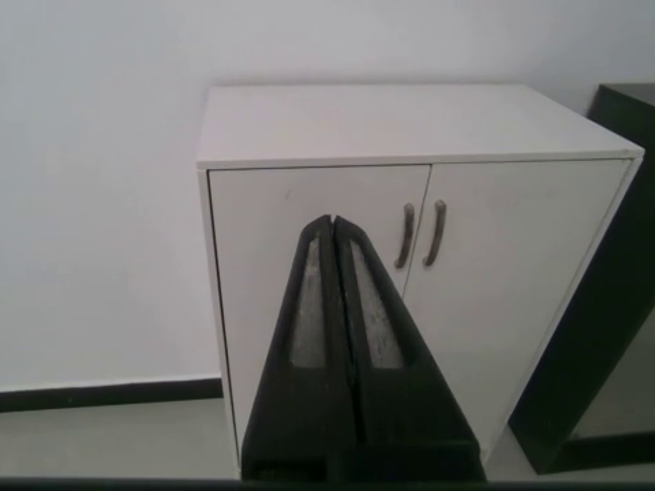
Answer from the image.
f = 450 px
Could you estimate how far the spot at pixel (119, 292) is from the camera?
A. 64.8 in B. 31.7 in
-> B. 31.7 in
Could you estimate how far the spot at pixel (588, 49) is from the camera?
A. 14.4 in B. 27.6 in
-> B. 27.6 in
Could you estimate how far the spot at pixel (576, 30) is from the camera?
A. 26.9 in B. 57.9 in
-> A. 26.9 in
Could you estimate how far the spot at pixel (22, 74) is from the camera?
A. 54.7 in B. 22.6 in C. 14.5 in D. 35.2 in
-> B. 22.6 in
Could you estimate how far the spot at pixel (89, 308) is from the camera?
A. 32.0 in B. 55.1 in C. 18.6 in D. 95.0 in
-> A. 32.0 in
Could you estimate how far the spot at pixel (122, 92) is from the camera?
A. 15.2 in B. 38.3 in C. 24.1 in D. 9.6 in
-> C. 24.1 in
